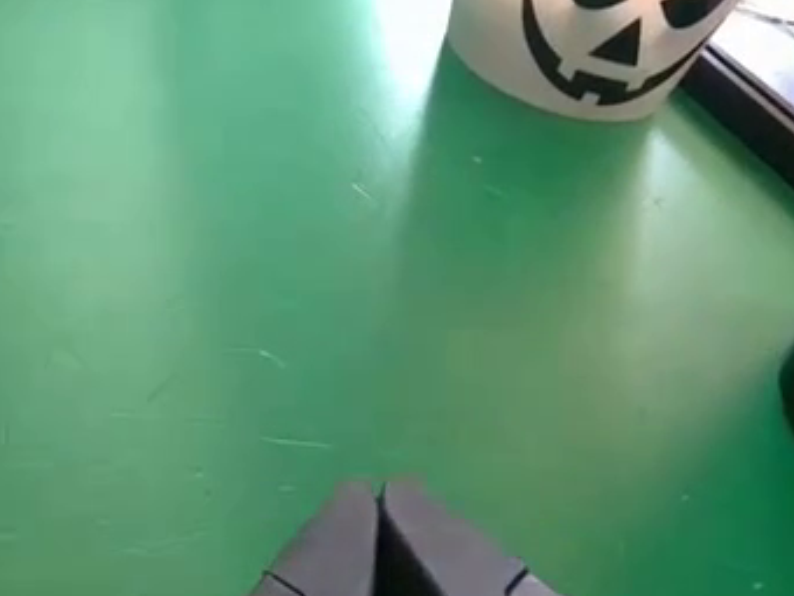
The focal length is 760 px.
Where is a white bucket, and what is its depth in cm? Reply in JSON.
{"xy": [601, 31], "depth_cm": 30.3}
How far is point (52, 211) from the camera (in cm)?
23.6
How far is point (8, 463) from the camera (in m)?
0.18
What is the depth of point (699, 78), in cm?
36.8
